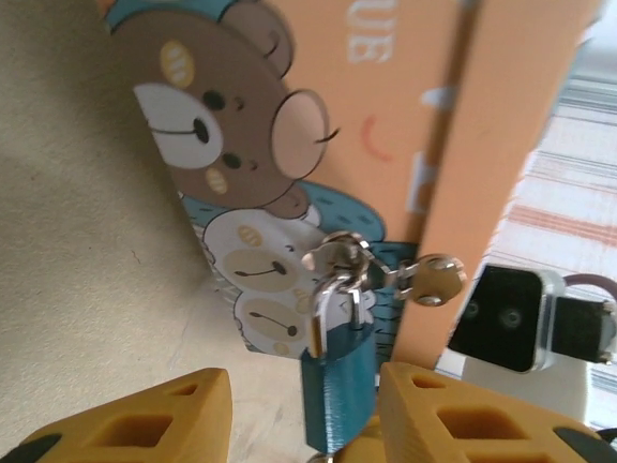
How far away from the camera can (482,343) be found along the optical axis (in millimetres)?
178

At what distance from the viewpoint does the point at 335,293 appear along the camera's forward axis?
0.330 feet

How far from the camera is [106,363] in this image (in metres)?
0.127

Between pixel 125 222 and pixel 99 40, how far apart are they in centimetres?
4.8

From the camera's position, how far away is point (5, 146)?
81 mm

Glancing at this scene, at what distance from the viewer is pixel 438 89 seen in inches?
2.53

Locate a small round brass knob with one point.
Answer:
(436, 280)

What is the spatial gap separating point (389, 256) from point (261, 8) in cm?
5.8

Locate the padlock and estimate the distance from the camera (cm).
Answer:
(336, 390), 9.9 cm

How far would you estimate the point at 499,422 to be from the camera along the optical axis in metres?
0.070

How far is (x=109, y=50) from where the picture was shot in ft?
0.322

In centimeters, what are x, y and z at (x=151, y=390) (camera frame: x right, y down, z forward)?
(-3.0, 3.0, 7.8)

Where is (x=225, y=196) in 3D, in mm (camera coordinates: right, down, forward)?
(-19, -8, 97)

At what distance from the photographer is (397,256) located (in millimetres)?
96

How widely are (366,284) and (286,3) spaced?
0.062 m

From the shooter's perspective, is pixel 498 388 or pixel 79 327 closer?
pixel 79 327

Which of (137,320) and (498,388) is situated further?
(498,388)

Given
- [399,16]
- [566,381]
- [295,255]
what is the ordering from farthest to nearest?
[566,381] → [295,255] → [399,16]

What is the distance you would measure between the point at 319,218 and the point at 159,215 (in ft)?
0.210
